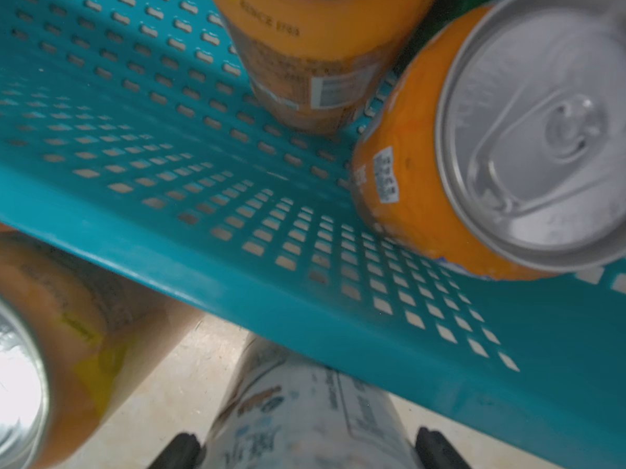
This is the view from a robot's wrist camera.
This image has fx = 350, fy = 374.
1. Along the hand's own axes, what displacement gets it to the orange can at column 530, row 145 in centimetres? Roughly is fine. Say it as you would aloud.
four centimetres right / seven centimetres up / one centimetre forward
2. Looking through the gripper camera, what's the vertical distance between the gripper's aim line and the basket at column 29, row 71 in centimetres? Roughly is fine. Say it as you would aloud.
eight centimetres up
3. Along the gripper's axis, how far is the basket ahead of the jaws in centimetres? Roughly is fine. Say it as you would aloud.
twelve centimetres
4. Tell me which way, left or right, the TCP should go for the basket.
left
